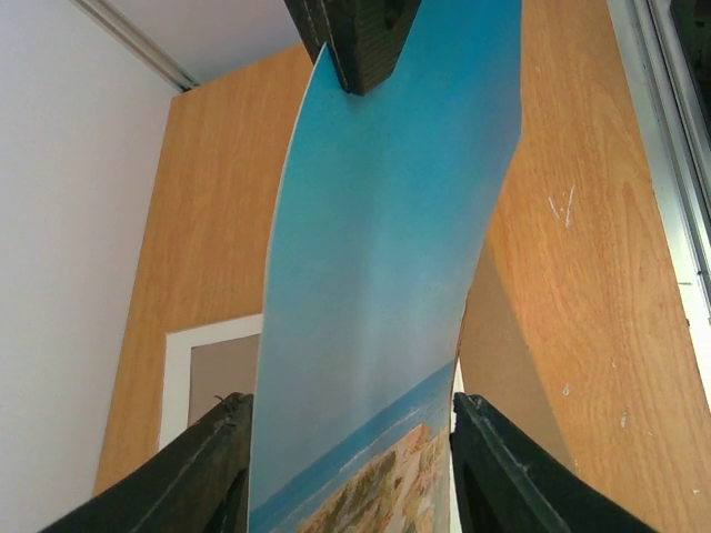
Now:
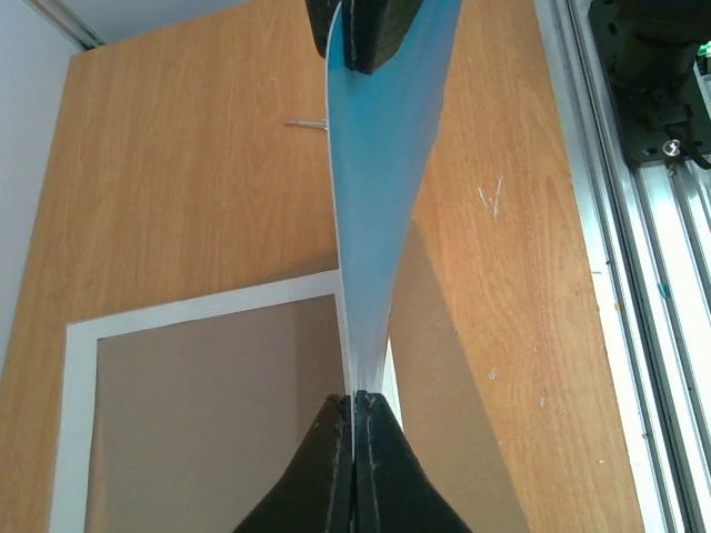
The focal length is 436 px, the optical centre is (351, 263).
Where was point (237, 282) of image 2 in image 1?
hidden
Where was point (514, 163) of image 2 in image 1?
[588, 171]
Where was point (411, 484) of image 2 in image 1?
on the gripper
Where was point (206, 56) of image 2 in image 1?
[284, 87]
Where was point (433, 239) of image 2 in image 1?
[502, 251]
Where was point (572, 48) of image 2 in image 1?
[652, 46]
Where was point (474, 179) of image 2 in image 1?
[545, 189]
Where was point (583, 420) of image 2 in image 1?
[672, 444]
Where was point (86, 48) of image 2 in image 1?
[184, 90]
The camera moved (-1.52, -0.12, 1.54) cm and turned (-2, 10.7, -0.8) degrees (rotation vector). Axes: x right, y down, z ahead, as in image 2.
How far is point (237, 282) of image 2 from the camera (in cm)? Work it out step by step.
Match in image 1: hidden, so can't triangulate
Depth ≈ 49.1 cm
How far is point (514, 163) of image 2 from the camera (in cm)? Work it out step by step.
Match in image 1: (588, 171)
Lens distortion: small
Corrected for the turn = (588, 171) rotated by (2, -10.7, 0.8) degrees = (494, 165)
Disparity in x = 494 − 514 = -20 px
Pixels from centre = 494 − 351 = 143 px
Depth = (focal length × move right − pixels from centre × move ahead) ÷ disparity = (436 × (-1.52) − 143 × 1.54) ÷ (-20) = (-662.72 − 220.22) ÷ (-20) = -882.94 ÷ (-20) = 44.1 cm
